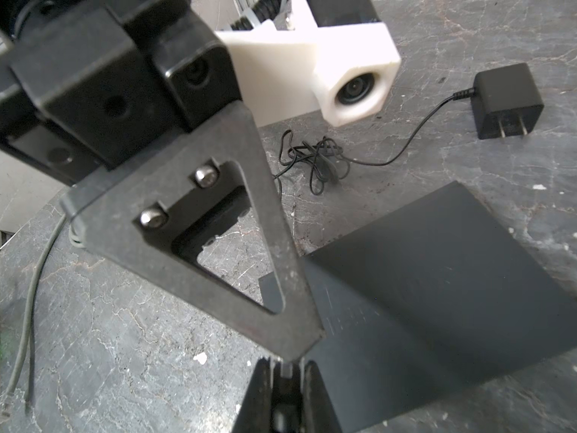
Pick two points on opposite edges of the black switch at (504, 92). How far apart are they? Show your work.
Physical span ≈ 5.4 cm
Edge pixels: (500, 67), (513, 135)
Span in pixels = √((513 - 500)² + (135 - 67)²) = 69 px
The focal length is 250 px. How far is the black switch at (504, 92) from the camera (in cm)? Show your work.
Depth = focal length · physical span / span in pixels = 250 · 5.4 / 69 = 19.6 cm
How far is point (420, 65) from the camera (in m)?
0.282
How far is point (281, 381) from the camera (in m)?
0.079
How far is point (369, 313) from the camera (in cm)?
15.6
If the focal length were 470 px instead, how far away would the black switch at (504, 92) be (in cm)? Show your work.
Depth = focal length · physical span / span in pixels = 470 · 5.4 / 69 = 36.8 cm
